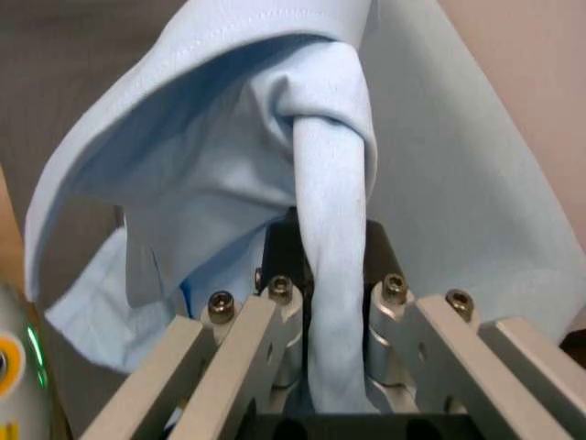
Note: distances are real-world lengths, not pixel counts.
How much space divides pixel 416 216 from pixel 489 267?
157 mm

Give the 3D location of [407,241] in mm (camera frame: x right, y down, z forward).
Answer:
(270, 35, 682)

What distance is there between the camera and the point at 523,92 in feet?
1.896

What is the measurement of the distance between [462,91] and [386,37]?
0.174 meters

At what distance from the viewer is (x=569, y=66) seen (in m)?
0.522

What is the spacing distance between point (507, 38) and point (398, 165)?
10.54 inches

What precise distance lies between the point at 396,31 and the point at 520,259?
0.402m

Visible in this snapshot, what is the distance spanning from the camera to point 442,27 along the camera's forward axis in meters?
0.595

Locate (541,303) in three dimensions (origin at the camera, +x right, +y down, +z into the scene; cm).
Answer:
(41.0, 10.2, 47.9)

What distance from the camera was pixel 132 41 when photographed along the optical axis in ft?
1.709

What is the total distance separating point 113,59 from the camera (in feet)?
1.655

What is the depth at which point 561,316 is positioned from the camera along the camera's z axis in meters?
0.476

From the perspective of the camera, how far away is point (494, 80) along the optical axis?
23.91 inches

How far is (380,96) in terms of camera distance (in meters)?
0.657
